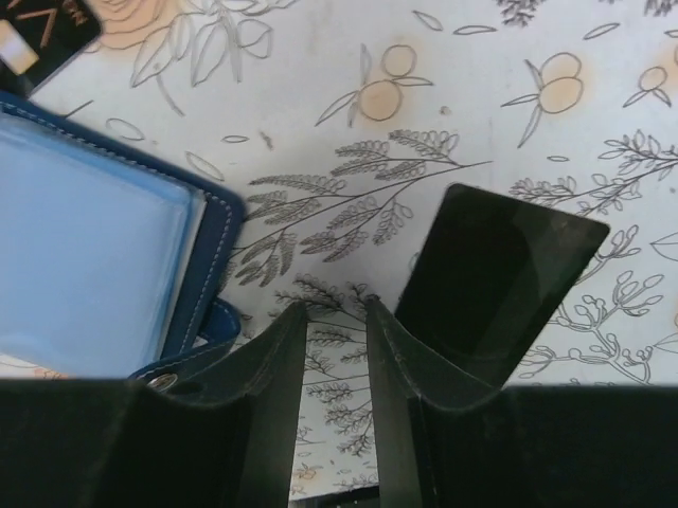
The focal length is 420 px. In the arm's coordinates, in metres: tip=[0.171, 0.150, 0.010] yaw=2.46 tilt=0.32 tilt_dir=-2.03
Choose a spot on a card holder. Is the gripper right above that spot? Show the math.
Card holder: at (119, 238)
Where the gripper would land: (336, 308)
Error right in the picture ≈ -0.068 m
Error up in the picture ≈ 0.033 m
Picture right, in the arm's axes = (cos(yaw), sin(yaw)) = (cos(2.46), sin(2.46)) = (-0.777, 0.630)
Picture up, in the arm's axes = (-sin(yaw), cos(yaw)) = (-0.630, -0.777)
Move = error right × picture right + error up × picture up = -0.068 × (-0.777, 0.630) + 0.033 × (-0.630, -0.777) = (0.032, -0.068) m
Target = tip + move = (0.171, 0.150) + (0.032, -0.068) = (0.203, 0.082) m
Distance to move = √(0.032² + (-0.068)²) = 0.075 m
Lined up (within 0.02 m)? 0.075 ≥ 0.02, so no
